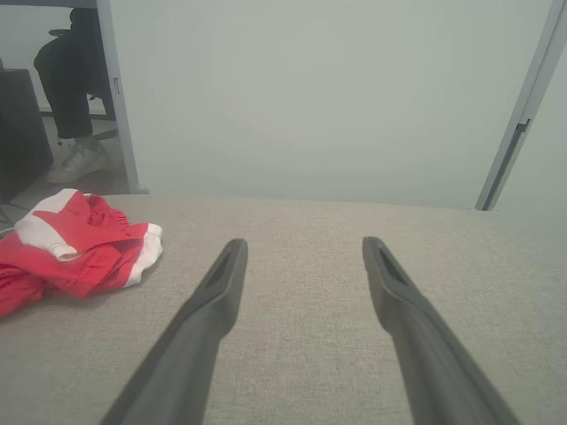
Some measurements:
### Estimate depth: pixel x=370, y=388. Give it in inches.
I'd estimate 8.1 inches.

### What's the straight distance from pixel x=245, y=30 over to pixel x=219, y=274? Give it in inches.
Just about 25.3 inches.

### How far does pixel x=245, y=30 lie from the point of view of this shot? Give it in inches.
It's 23.5 inches away.

